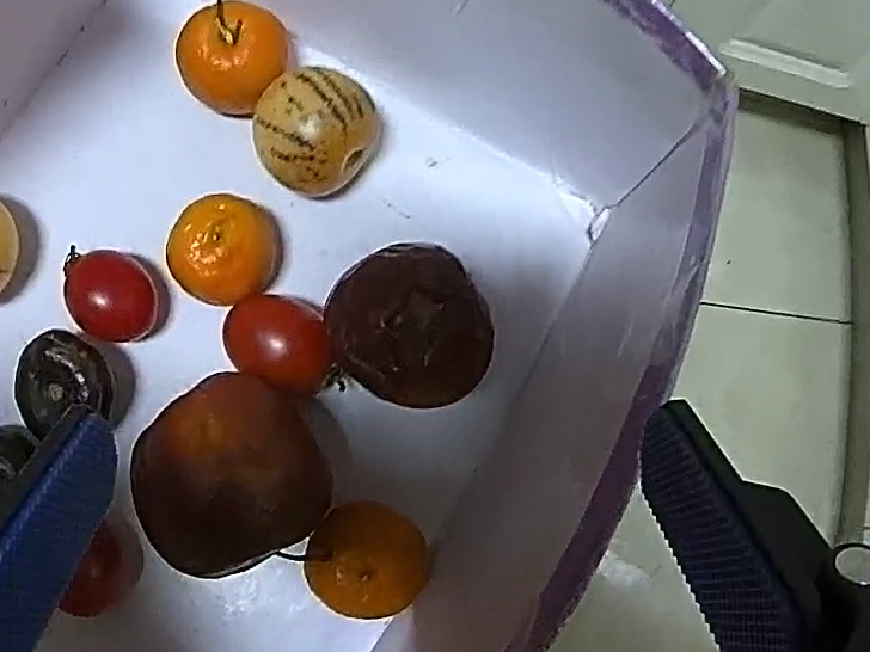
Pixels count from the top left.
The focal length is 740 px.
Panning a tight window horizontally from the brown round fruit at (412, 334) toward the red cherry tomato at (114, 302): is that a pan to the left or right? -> Left.
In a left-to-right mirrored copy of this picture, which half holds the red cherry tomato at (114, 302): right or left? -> Right.
